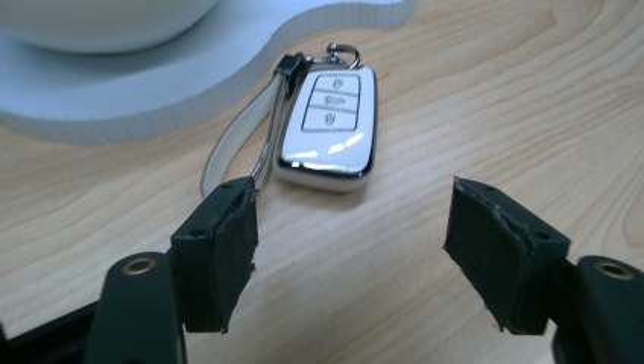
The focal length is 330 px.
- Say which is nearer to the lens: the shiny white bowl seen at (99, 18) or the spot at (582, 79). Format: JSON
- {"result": "shiny white bowl seen at (99, 18)"}
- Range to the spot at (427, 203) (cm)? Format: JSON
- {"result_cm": 14.1}
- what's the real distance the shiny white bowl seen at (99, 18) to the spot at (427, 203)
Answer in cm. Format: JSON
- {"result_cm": 14.8}
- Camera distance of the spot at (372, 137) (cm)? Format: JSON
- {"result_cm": 13.7}
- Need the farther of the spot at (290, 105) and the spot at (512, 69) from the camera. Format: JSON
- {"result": "spot at (512, 69)"}
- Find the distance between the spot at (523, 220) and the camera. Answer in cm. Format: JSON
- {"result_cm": 7.3}
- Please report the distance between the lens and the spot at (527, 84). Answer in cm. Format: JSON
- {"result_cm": 18.3}
